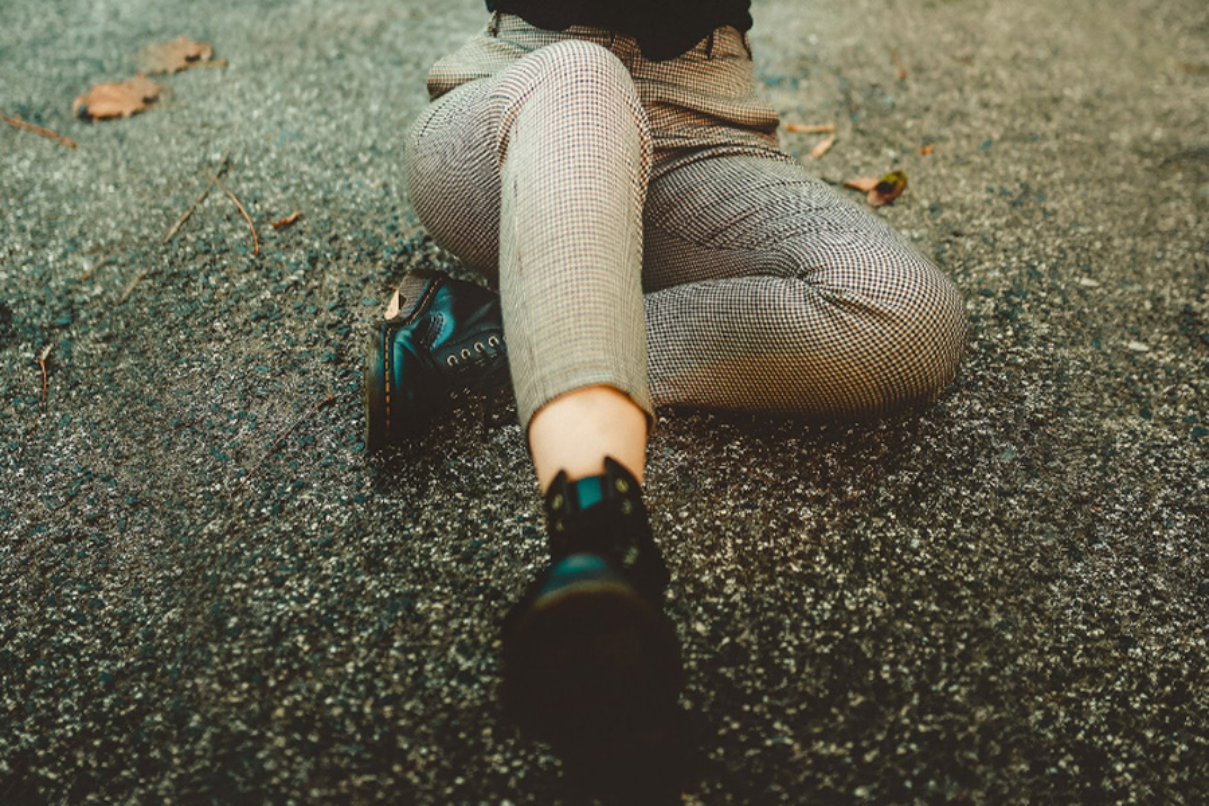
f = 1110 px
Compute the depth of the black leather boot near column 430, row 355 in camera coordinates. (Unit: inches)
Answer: 43.9 in.
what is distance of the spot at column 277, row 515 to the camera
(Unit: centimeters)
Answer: 106.9 cm.
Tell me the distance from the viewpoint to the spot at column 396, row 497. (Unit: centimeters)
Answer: 108.3 cm.
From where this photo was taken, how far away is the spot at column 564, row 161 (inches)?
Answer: 34.4 in.
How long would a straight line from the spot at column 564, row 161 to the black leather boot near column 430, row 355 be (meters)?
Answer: 0.314 m.
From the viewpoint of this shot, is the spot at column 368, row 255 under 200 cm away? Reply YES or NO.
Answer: YES.
